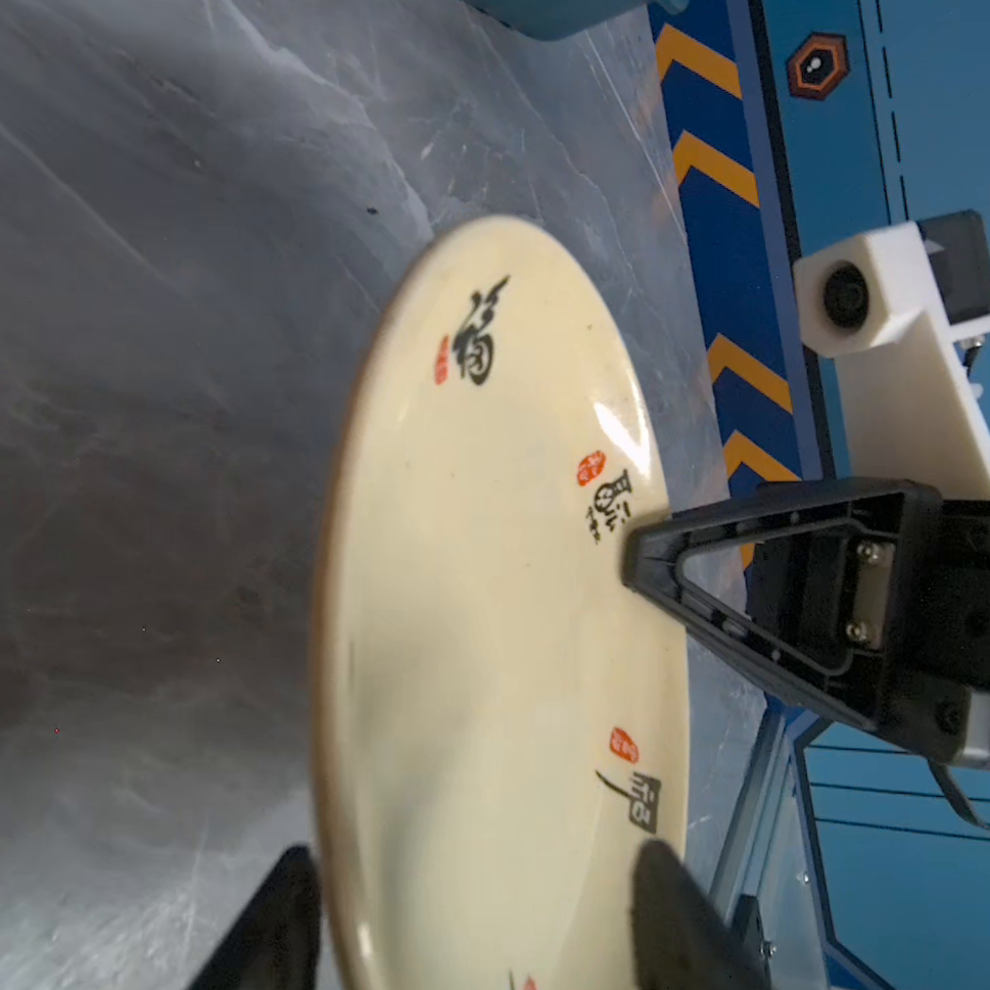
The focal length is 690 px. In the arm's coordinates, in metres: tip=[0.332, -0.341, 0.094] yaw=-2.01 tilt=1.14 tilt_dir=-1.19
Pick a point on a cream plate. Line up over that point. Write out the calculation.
Cream plate: pixel (499, 674)
Where the gripper would land: (140, 829)
Offset right in the image ≈ 0.029 m
Offset up in the image ≈ 0.027 m
Image right, in the arm's axes = (cos(yaw), sin(yaw)) = (cos(-2.01), sin(-2.01)) = (-0.425, -0.905)
Image up, in the arm's axes = (-sin(yaw), cos(yaw)) = (0.905, -0.425)
Move = offset right * image right + offset up * image up = 0.029 * (-0.425, -0.905) + 0.027 * (0.905, -0.425) = (0.012, -0.038) m
Goal = tip + move = (0.332, -0.341) + (0.012, -0.038) = (0.344, -0.379) m
Length of the move = sqrt(0.012^2 + (-0.038)^2) = 0.040 m
Lined up to begin with (within 0.02 m)? 0.040 >= 0.02, so no
